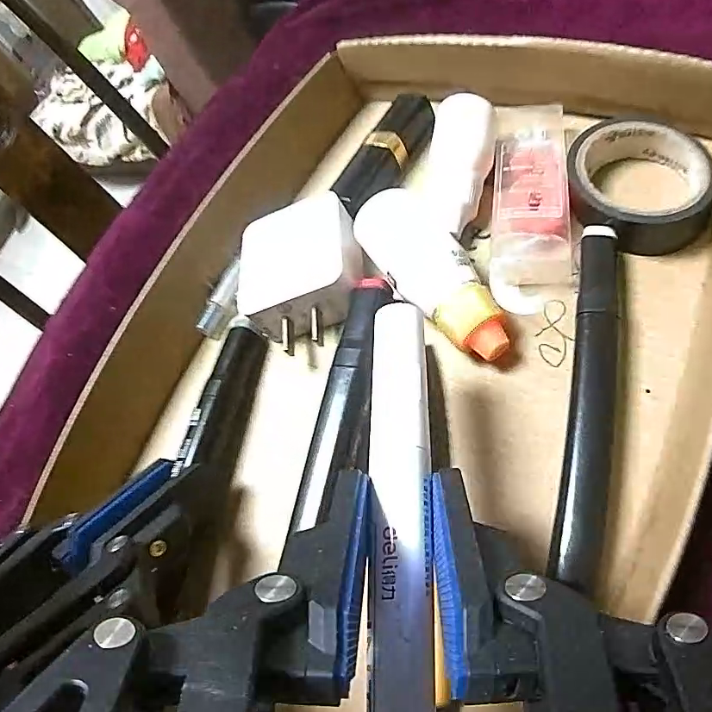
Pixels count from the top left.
Set the gripper width for the white charger plug @ <301, 255>: how wide is it? Tell me briefly. Something like 2.0 in.
Where along the depth axis is the black tape roll @ <621, 139>, counting from the camera? Answer in a sentence. The black tape roll @ <621, 139> sits about 7.2 in away.
Distance of the white charger plug @ <301, 255> from the lens? Tell me briefly. 7.7 in or so.
